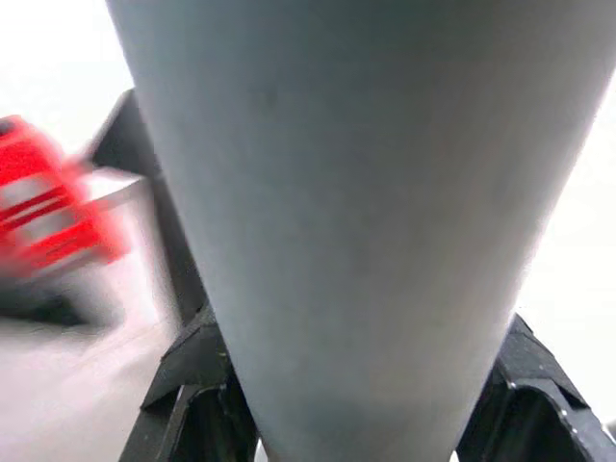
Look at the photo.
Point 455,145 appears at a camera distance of 3.6 centimetres.
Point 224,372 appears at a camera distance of 6.1 centimetres.
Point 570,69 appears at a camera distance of 3.5 centimetres.
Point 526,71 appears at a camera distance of 3.3 centimetres.
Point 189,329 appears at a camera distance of 7.0 centimetres.
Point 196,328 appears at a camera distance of 7.0 centimetres.
